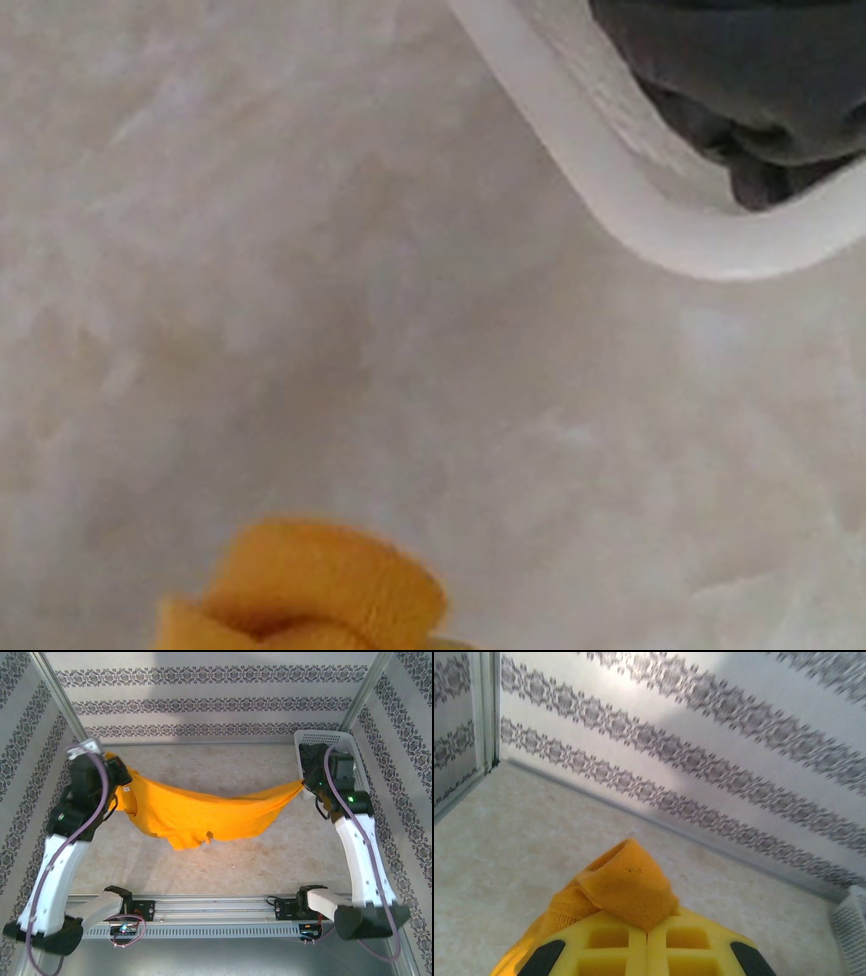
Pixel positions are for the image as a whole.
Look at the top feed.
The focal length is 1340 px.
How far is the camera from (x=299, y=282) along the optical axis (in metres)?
0.441

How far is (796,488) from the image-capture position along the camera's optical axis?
14.49 inches

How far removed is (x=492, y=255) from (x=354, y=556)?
0.323 meters

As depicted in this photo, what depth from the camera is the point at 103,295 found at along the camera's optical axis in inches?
18.55

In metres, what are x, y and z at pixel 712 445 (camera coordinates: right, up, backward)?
(0.077, -0.033, -0.379)

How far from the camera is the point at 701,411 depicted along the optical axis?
1.255 ft

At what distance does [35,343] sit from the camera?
1.564 ft

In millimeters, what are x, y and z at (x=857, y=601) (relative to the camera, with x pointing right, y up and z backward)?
(109, -71, -356)

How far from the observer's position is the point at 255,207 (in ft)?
1.494

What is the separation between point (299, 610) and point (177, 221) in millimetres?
384

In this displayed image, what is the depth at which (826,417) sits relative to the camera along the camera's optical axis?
14.53 inches

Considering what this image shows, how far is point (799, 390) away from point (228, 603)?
0.976 ft

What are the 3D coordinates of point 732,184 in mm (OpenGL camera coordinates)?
(79, 37, -354)

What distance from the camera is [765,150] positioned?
0.333m

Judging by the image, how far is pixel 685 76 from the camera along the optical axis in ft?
1.100
